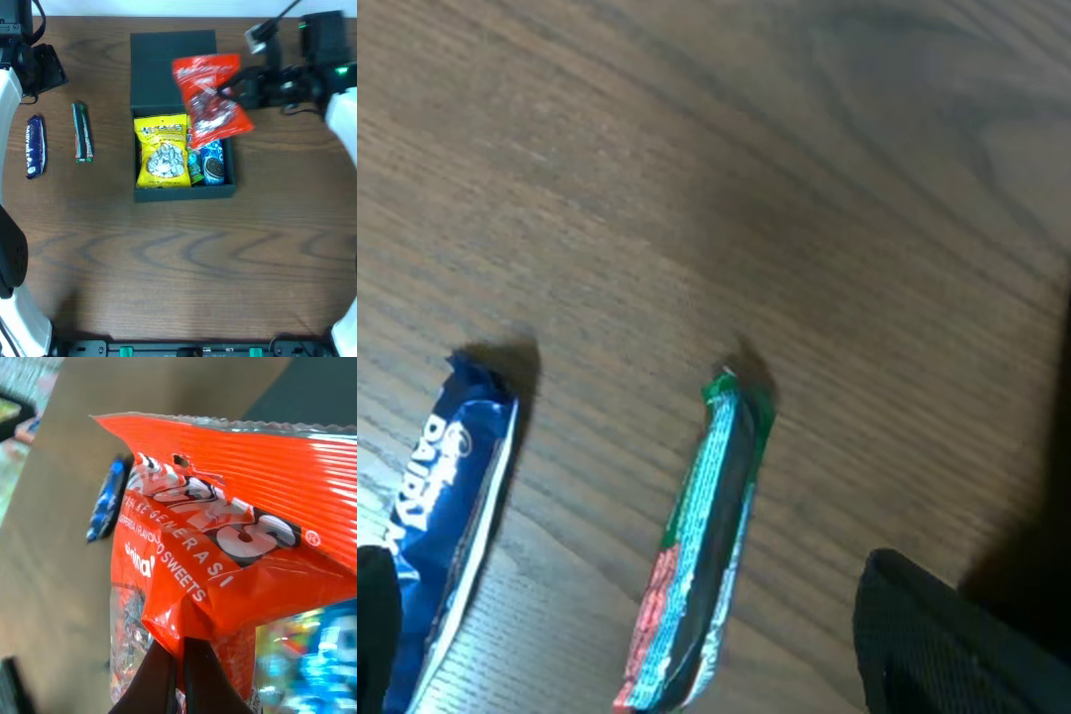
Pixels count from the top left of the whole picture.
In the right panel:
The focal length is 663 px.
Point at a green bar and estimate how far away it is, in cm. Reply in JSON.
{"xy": [703, 532], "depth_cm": 24.1}
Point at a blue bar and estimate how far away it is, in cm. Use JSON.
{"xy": [451, 489], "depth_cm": 24.1}
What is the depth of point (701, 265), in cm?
27.4
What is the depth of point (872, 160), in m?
0.279
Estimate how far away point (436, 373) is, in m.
0.266
